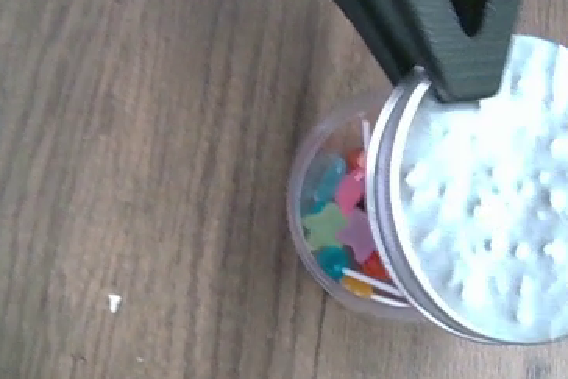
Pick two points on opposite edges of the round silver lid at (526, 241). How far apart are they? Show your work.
Real size ≈ 6.4 cm
Edge pixels: (477, 101), (561, 337)
Size in the image = √((561 − 477)² + (337 − 101)²) = 251 px
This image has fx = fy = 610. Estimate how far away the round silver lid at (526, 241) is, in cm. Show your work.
Distance = focal length × real size ÷ size in the image = 610 × 6.4 ÷ 251 = 15.6 cm
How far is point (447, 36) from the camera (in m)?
0.14
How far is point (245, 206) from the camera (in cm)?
27.8
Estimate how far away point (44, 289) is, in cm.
27.4
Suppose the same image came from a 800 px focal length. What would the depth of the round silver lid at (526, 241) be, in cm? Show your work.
Distance = focal length × real size ÷ size in the image = 800 × 6.4 ÷ 251 = 20.4 cm
